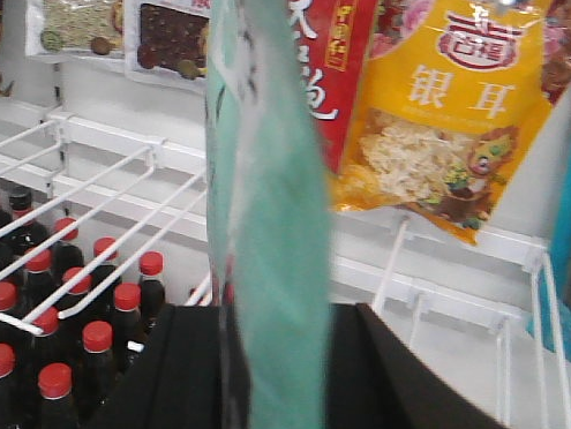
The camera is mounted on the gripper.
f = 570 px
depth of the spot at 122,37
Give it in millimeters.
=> ~610 mm
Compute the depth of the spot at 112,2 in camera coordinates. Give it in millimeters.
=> ~592 mm
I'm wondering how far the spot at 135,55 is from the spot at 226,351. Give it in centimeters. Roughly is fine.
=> ~58 cm
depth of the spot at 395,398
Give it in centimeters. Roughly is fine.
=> ~8 cm
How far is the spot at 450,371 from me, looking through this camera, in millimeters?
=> ~764 mm
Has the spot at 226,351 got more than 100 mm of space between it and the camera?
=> no
